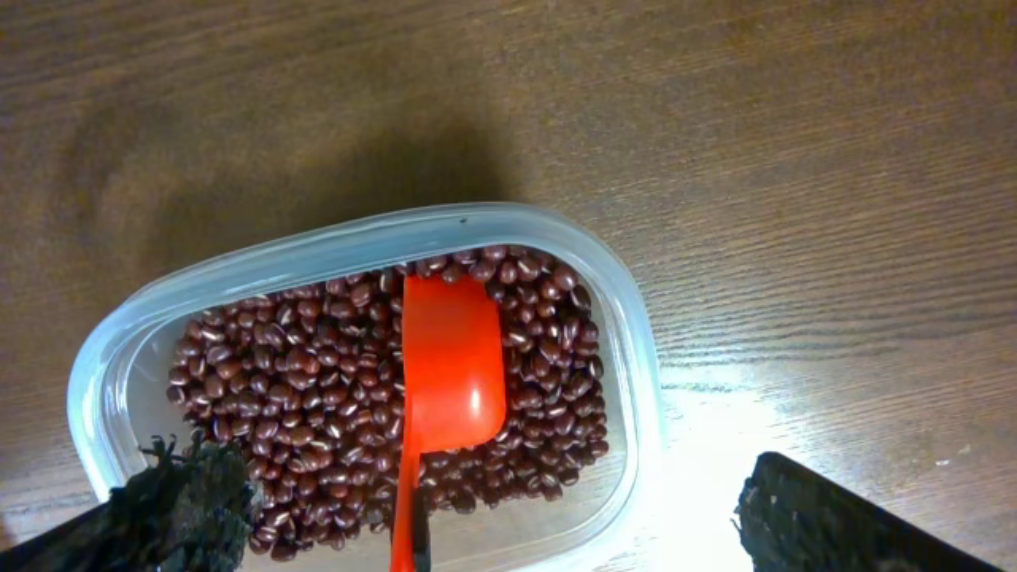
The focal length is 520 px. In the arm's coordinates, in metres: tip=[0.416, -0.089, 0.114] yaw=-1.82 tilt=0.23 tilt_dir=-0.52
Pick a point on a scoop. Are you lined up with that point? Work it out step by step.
Scoop: at (453, 371)
Going straight down, the gripper lands at: (492, 365)
Gap right in the image ≈ -0.011 m
Gap up in the image ≈ 0.000 m
Image right, in the arm's axes = (cos(yaw), sin(yaw)) = (cos(-1.82), sin(-1.82)) = (-0.247, -0.969)
Image up, in the arm's axes = (-sin(yaw), cos(yaw)) = (0.969, -0.247)
Move = gap right × image right + gap up × image up = -0.011 × (-0.247, -0.969) + 0.000 × (0.969, -0.247) = (0.003, 0.011) m
New position = tip + move = (0.416, -0.089) + (0.003, 0.011) = (0.419, -0.078) m
Length of the move = √(0.003² + 0.011²) = 0.011 m
Lined up (within 0.02 m)? 0.011 < 0.02, so yes
